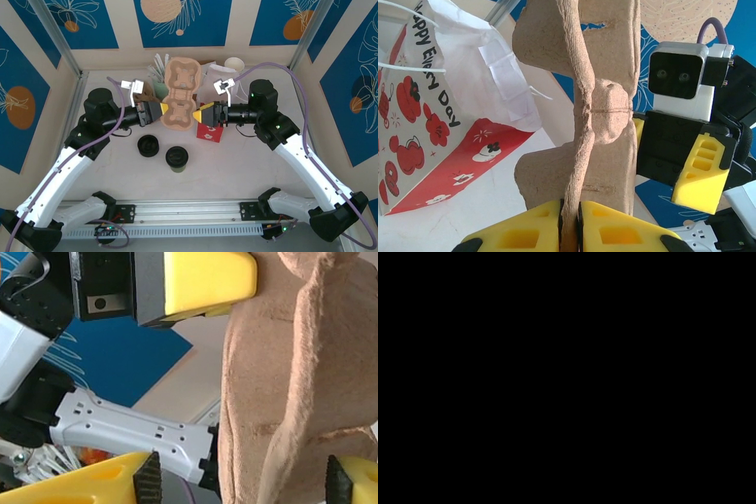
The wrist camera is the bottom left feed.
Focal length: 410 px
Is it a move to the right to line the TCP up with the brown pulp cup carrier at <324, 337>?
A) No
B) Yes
B) Yes
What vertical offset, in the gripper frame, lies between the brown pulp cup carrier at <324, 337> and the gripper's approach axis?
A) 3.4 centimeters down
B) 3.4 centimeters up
B) 3.4 centimeters up
